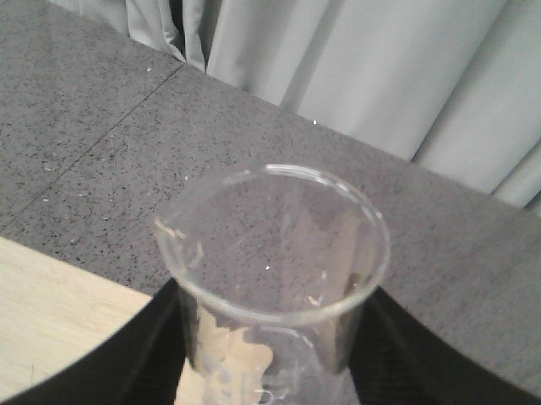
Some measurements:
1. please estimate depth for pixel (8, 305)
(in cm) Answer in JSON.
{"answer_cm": 25}
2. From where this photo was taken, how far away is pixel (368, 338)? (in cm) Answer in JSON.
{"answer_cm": 10}
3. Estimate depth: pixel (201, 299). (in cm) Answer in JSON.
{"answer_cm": 10}
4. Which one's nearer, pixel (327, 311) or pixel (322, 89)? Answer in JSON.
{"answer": "pixel (327, 311)"}
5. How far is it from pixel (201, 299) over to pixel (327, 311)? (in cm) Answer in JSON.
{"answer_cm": 3}
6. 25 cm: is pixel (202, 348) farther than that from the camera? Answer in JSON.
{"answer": false}
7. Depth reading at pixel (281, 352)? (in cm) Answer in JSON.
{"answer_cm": 10}
